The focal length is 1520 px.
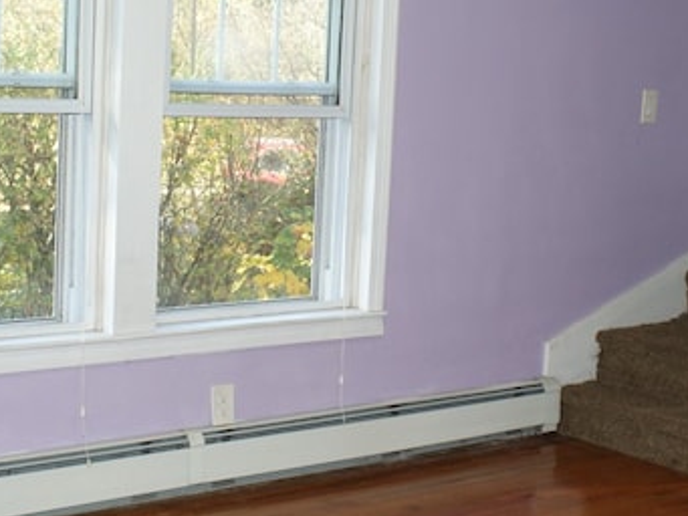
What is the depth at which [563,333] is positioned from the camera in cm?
545

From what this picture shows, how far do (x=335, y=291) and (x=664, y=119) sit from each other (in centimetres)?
157

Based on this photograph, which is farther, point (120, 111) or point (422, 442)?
point (422, 442)

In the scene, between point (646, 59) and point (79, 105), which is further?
point (646, 59)

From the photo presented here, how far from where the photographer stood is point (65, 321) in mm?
4311

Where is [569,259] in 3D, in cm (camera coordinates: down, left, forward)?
(0, -81, 543)

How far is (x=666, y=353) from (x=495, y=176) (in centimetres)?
90

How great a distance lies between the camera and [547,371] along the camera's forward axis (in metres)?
5.41

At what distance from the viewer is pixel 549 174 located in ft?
17.4

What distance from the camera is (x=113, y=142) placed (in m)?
4.22

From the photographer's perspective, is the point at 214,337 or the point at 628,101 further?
the point at 628,101

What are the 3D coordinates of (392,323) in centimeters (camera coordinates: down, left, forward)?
(21, -16, 494)

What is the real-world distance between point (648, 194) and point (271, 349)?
1772 mm

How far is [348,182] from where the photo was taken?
4816mm

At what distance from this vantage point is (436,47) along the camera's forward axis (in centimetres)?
489

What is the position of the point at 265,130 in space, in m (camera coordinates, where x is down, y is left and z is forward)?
(-0.39, 0.24, 4.65)

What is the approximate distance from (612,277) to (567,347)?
338 millimetres

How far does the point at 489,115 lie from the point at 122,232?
1.44 m

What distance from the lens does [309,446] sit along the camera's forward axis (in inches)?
185

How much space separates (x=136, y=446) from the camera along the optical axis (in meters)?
4.33

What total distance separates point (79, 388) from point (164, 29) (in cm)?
102
